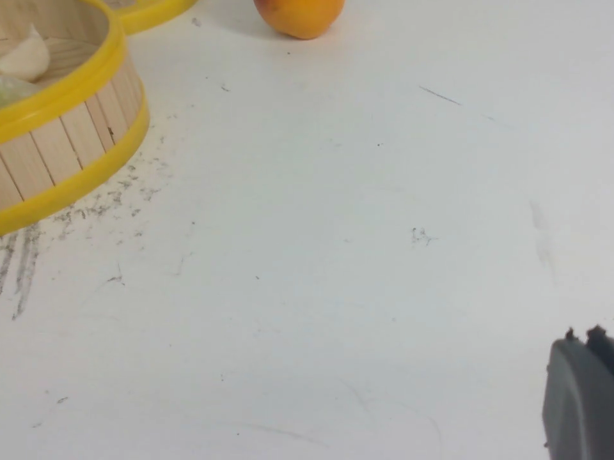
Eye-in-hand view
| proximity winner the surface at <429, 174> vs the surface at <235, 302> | surface at <235, 302> |
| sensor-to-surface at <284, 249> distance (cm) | 32 |
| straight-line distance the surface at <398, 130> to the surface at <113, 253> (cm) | 20 |
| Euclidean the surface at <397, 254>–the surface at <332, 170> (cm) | 8 |
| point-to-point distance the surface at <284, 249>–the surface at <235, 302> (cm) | 4 |
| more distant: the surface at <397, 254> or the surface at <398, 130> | surface at <398, 130> |
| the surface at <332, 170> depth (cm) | 36 |
